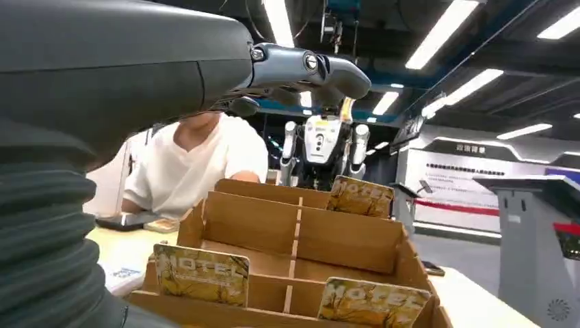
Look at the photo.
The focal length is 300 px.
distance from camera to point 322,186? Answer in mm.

about 2302 mm

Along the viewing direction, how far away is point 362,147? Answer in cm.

about 215.7 cm

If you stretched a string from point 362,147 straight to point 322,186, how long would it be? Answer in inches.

about 16.7 in

